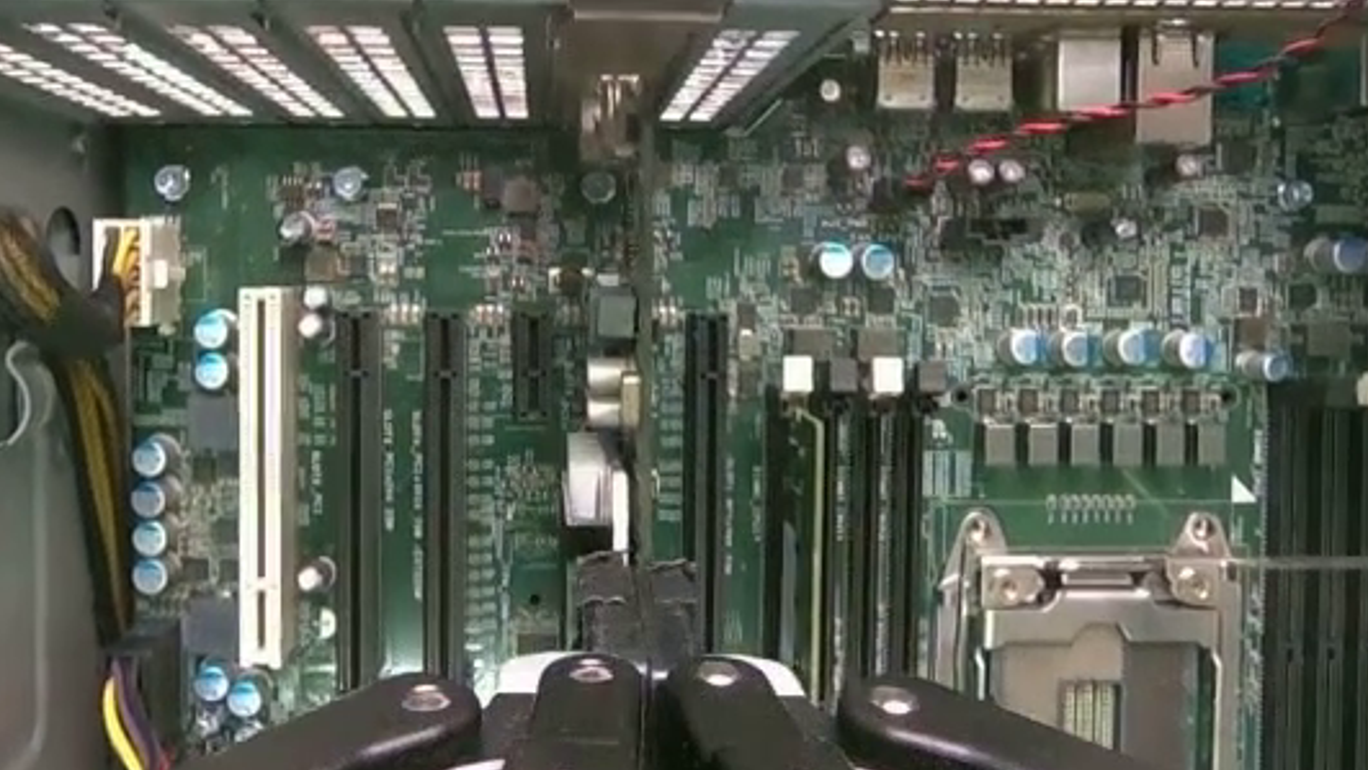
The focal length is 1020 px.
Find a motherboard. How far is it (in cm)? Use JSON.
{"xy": [946, 423], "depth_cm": 24.3}
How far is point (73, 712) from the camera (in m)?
0.223
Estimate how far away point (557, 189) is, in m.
0.241
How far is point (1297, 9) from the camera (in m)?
0.206
